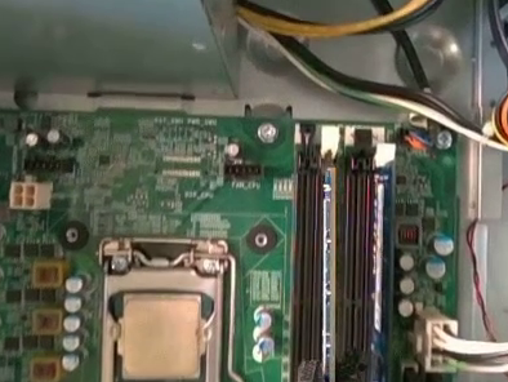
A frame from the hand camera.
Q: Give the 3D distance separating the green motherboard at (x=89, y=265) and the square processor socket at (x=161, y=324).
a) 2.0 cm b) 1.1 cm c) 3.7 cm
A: c) 3.7 cm
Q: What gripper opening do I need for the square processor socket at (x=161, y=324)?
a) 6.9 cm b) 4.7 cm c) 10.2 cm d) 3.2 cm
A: d) 3.2 cm
